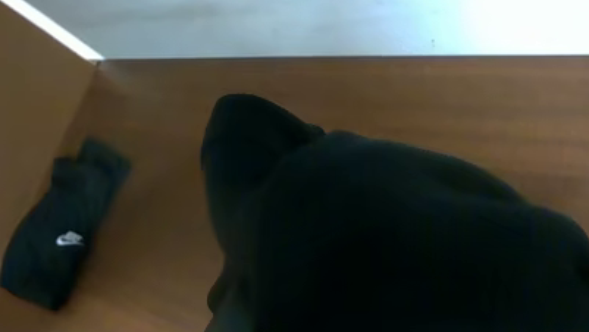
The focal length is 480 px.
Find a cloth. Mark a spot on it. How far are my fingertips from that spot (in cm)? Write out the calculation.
Where the fingertips would meet: at (282, 279), depth ≈ 9.5 cm
Cloth: at (55, 235), depth ≈ 77.5 cm
Forward = object depth - fingertip depth = 77.5 - 9.5 = 68.0 cm
Right of the fingertips ≈ -37.3 cm
Down from the fingertips ≈ 18.0 cm
Total distance = √(forward² + right² + down²) = √(68.0² + (-37.3)² + 18.0²) = 79.6 cm
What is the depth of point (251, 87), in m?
0.772
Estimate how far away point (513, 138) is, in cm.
54.0
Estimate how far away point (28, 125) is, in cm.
89.0
